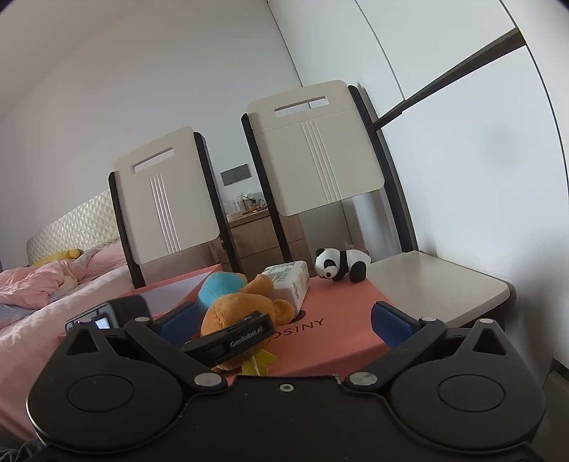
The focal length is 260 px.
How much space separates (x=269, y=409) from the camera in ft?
0.150

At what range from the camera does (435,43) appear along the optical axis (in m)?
0.296

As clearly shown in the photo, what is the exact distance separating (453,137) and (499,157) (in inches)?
4.32

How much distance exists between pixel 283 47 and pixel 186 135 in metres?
1.219

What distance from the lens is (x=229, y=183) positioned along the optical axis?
1.551 metres

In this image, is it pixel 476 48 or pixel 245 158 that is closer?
pixel 476 48

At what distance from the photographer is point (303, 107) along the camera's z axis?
67.3cm

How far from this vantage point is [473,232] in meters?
0.388

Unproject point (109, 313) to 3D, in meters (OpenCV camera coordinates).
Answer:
(-0.114, 0.048, 0.137)

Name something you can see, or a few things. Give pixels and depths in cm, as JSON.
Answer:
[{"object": "flat pink lid", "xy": [341, 334], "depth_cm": 31.7}]

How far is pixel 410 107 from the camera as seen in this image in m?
0.462

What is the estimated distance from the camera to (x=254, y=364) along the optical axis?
258 millimetres

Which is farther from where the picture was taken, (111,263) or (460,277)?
(111,263)

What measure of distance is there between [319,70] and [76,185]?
1.833 m

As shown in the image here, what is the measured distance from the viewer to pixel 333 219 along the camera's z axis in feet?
5.169

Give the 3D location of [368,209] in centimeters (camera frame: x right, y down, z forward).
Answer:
(33.4, -11.9, 106.5)

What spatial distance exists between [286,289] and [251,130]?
0.459 meters

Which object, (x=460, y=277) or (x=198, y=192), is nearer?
(x=460, y=277)
